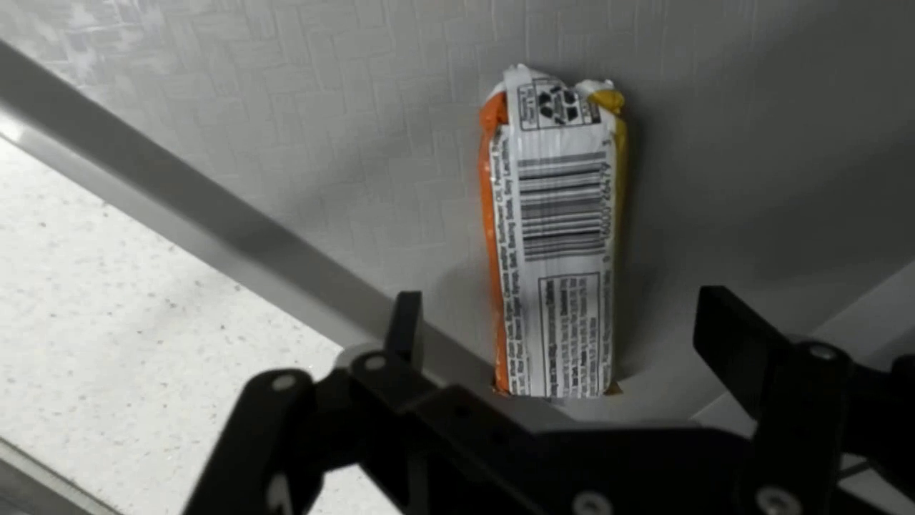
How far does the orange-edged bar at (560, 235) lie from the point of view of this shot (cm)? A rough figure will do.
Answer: 16cm
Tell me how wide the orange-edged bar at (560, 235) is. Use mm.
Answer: 41mm
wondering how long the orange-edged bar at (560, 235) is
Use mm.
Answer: 108mm
